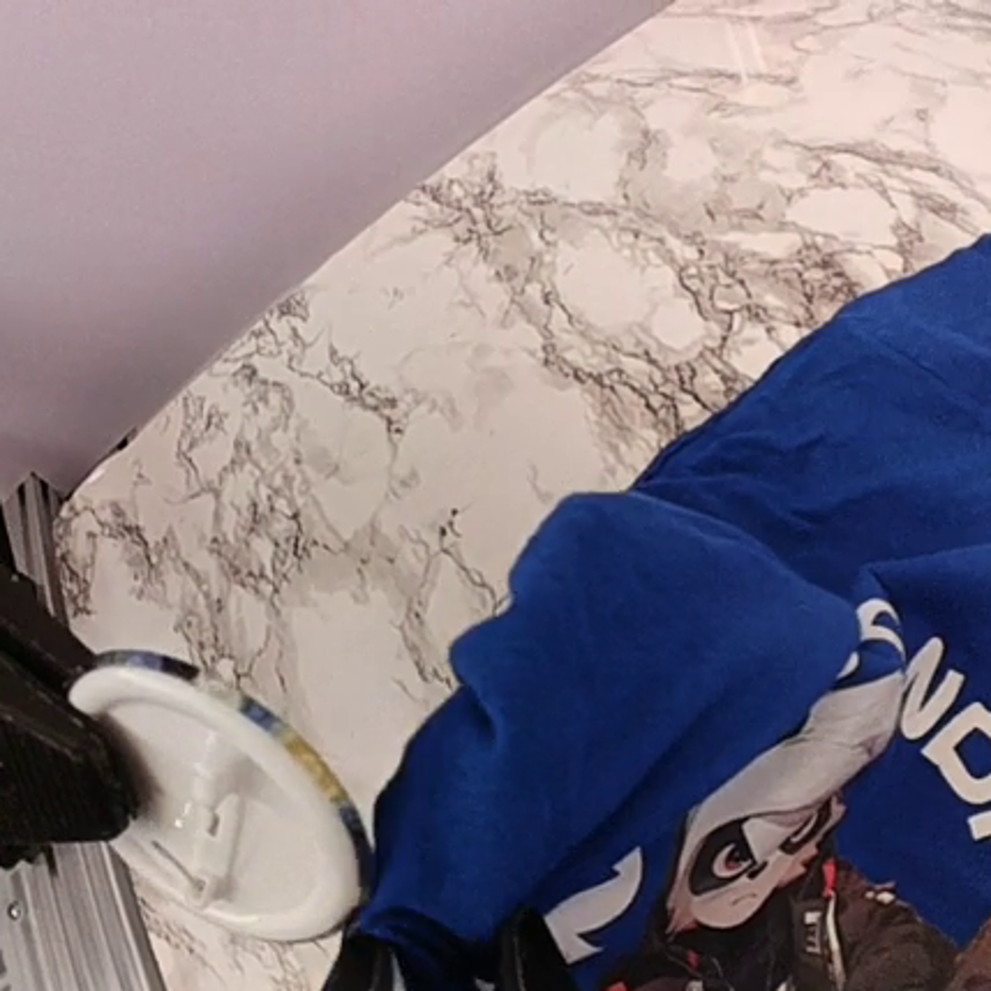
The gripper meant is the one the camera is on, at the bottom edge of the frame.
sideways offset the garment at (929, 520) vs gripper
Right by 17.1 cm.
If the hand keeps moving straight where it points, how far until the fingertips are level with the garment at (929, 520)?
About 15.1 cm.
